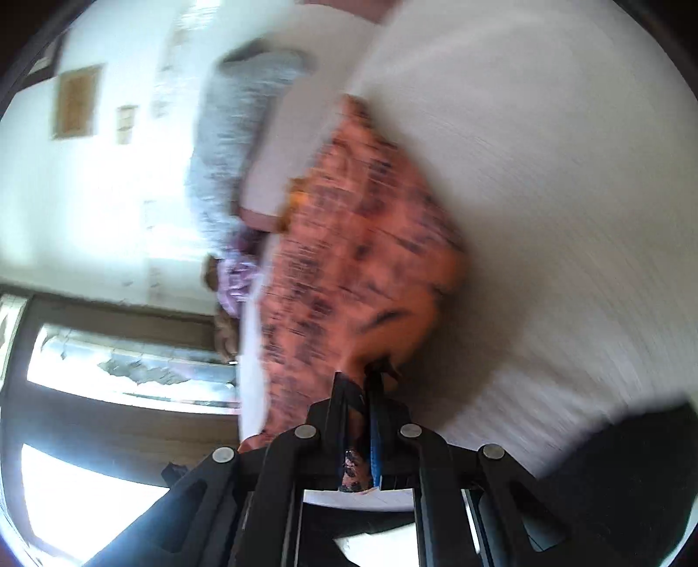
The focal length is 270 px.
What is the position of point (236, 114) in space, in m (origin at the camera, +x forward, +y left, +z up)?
(0.445, 0.261, 0.430)

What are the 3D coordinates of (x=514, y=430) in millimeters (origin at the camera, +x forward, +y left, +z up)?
(119, -89, -69)

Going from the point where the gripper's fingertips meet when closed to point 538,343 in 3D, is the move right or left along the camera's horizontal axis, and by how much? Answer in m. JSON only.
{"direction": "right", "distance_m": 0.095}

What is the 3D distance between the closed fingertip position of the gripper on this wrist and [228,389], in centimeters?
143.3

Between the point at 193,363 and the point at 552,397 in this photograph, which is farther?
the point at 193,363

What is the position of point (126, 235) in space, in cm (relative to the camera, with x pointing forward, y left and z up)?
(95.0, 112.5, 35.3)

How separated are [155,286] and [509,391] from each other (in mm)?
1705

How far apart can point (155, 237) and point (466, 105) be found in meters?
1.359

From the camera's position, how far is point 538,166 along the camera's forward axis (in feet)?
0.369

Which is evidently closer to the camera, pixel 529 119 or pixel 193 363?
pixel 529 119

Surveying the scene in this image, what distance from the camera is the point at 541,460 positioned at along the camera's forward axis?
100 mm

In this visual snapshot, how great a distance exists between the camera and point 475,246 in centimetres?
15.7

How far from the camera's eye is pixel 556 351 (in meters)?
0.104

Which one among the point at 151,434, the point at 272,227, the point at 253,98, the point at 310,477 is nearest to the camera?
the point at 310,477

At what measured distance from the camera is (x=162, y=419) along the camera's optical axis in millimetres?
1036

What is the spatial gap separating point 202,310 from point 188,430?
688mm

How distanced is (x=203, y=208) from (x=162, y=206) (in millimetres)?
494

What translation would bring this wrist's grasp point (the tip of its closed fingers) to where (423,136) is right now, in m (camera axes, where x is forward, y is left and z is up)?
(0.081, -0.065, 0.195)

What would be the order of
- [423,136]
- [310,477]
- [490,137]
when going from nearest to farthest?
[310,477]
[490,137]
[423,136]

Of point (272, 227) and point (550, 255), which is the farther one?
point (272, 227)

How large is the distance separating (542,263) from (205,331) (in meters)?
1.579

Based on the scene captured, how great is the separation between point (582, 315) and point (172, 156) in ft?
3.787

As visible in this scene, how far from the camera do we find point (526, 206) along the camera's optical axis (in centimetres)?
12.2

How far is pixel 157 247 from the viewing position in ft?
3.508

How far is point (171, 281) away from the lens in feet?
4.387

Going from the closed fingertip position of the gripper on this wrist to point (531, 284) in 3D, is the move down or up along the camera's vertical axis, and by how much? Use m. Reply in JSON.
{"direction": "up", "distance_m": 0.048}

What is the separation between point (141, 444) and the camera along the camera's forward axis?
0.917 meters
